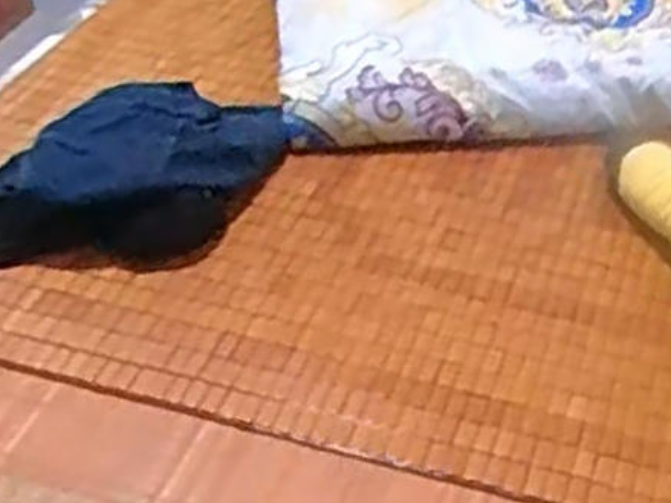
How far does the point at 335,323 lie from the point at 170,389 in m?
0.187

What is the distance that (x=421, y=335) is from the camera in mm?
1116

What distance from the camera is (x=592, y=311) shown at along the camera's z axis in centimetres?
113.8

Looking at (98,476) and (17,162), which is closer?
(98,476)

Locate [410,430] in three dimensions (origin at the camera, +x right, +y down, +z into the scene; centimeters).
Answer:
(7.1, 16.8, 101.4)

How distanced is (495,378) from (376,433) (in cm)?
13.6

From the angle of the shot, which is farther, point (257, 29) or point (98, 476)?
point (257, 29)

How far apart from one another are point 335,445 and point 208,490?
0.403ft

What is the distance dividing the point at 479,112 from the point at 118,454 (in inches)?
24.54

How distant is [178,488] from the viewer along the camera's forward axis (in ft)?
3.152

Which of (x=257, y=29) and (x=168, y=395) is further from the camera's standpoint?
(x=257, y=29)

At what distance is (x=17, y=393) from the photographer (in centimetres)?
106.5

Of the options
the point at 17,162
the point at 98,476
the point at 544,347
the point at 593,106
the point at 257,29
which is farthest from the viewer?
the point at 257,29

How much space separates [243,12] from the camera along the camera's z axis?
5.390ft

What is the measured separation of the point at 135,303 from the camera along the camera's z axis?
3.768 ft

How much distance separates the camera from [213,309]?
113.5cm

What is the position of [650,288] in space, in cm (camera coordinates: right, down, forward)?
(34.7, 4.0, 117.2)

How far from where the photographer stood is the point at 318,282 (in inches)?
46.36

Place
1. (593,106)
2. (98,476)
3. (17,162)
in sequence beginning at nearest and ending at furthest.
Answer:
(98,476) → (17,162) → (593,106)

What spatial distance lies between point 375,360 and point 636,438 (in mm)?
268

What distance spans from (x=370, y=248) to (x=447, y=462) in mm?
315

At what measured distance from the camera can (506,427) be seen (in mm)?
1010

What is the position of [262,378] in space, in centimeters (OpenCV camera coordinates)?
(-7.1, 12.5, 107.0)
